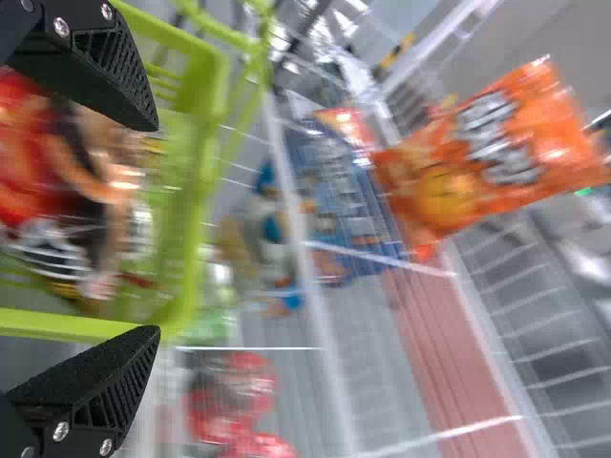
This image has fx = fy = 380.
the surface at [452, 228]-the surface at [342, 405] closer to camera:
the surface at [342, 405]
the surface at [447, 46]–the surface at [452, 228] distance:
68.2 inches
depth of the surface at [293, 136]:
22.0 inches
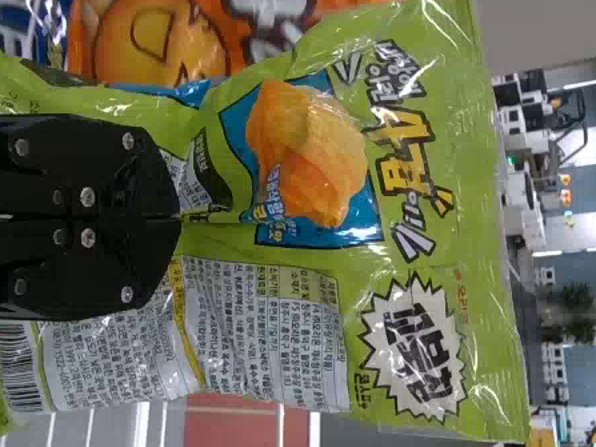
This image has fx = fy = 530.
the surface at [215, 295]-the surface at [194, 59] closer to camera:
the surface at [215, 295]
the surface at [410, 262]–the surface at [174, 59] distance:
7.0 inches
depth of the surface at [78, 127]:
5.2 inches
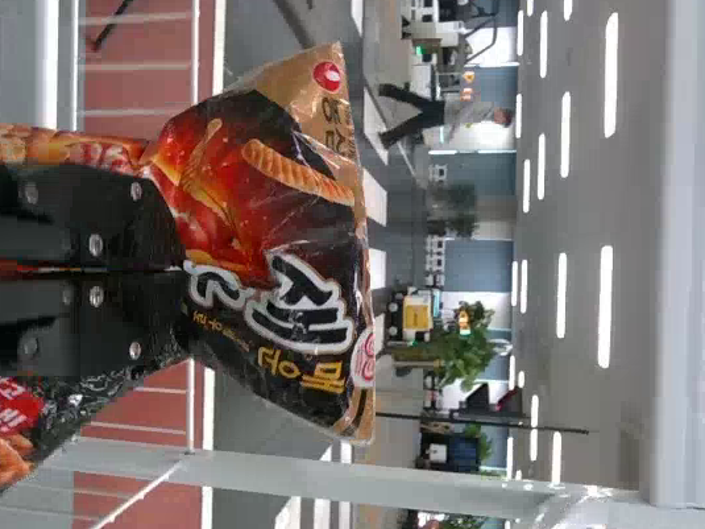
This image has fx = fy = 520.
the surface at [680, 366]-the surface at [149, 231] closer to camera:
the surface at [149, 231]
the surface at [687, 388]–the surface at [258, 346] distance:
8.1 inches
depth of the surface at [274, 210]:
6.1 inches
